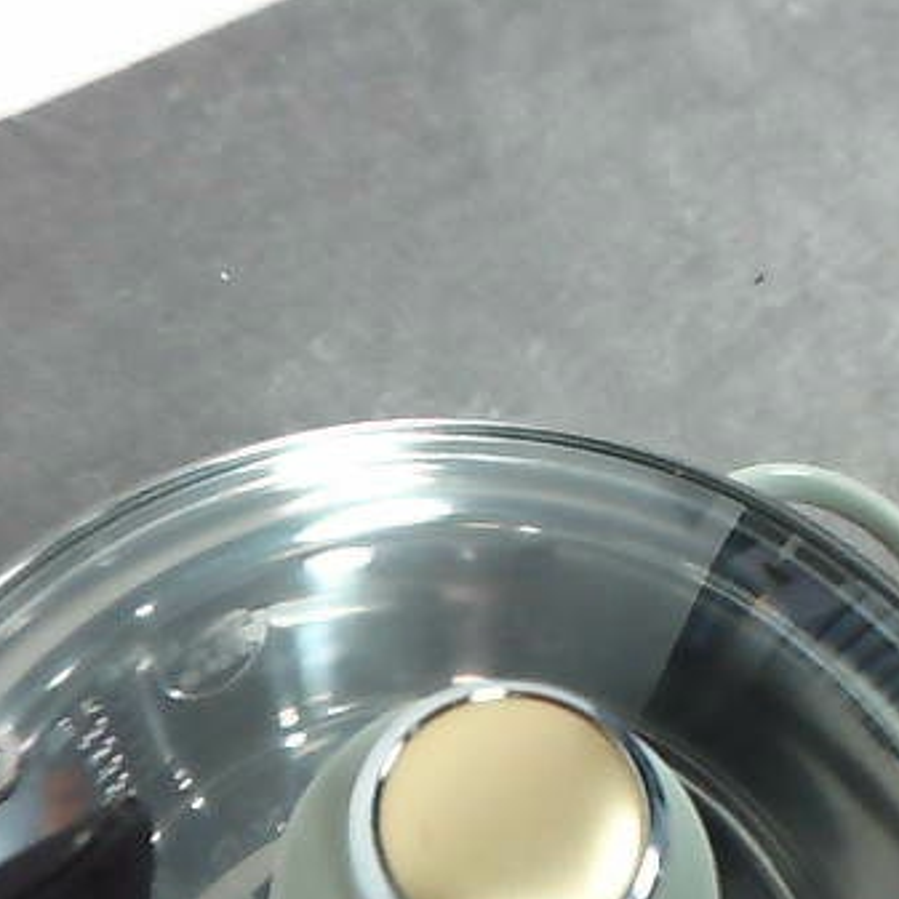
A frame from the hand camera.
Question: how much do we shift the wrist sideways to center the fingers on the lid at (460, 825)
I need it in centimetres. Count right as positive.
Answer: -1.4

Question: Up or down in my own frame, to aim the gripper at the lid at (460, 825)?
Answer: down

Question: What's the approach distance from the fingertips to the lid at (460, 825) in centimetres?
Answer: 3.6

